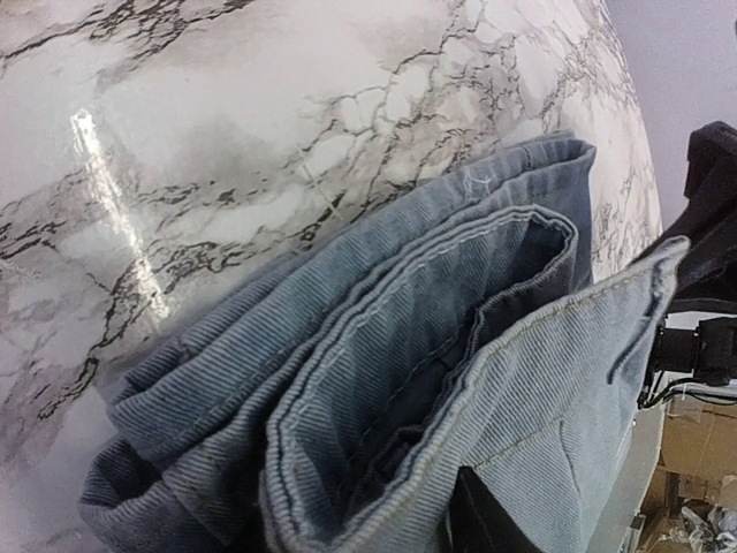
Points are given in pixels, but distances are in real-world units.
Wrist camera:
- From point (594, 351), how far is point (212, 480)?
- roughly 115mm
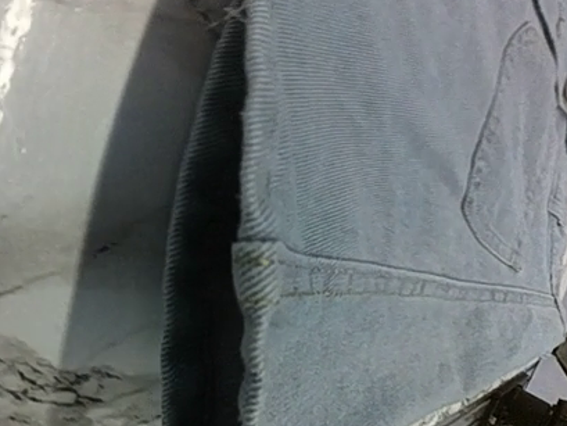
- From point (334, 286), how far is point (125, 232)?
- roughly 74mm
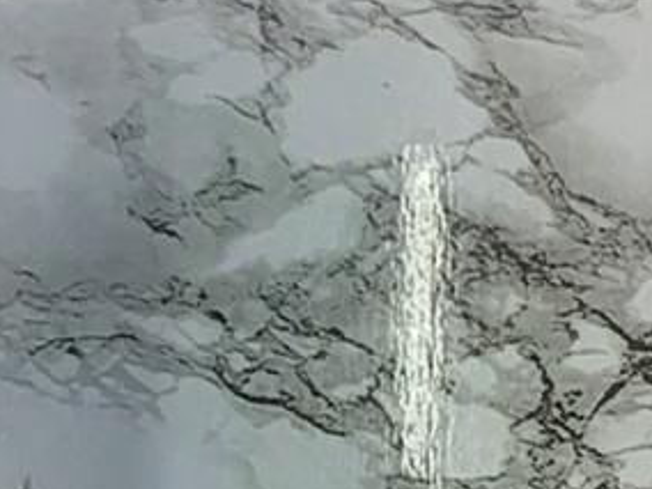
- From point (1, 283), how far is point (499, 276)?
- roughly 138mm
